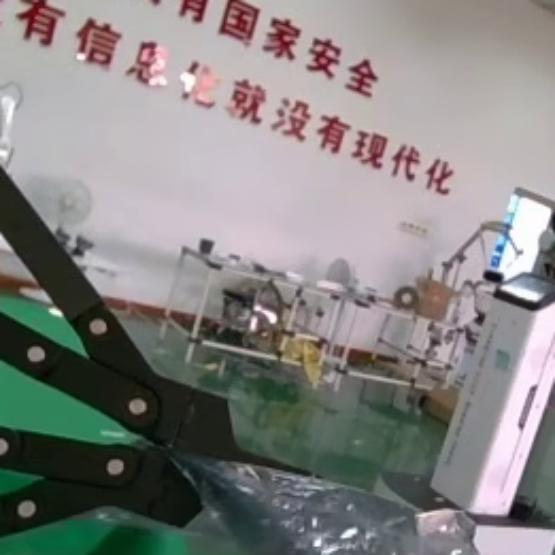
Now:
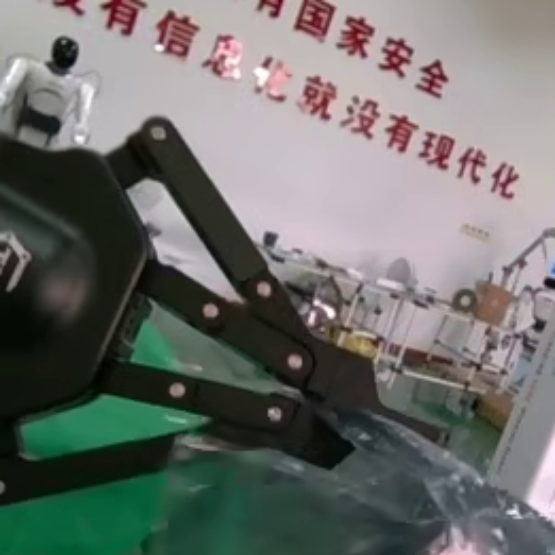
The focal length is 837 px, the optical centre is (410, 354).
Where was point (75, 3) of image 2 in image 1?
out of view
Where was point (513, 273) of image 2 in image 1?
[453, 268]
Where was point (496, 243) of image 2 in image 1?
[434, 239]
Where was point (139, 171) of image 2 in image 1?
moved
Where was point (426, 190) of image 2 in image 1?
[361, 189]
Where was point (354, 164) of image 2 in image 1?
[286, 167]
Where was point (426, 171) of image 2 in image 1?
[360, 170]
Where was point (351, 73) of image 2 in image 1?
[280, 75]
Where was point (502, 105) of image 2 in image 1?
[433, 101]
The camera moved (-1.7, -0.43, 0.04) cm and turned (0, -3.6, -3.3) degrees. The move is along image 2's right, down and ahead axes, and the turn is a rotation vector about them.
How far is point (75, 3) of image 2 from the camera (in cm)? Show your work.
In image 1: out of view, so can't triangulate
Depth ≈ 489.7 cm
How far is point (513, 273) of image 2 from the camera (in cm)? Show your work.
In image 1: (453, 268)
Lens distortion: small
Corrected for the turn = (453, 268) rotated by (0, 3.6, 3.3) degrees = (511, 272)
Parallax in x = 511 - 513 = -2 px, too small to triangulate
Depth ≈ 615.8 cm
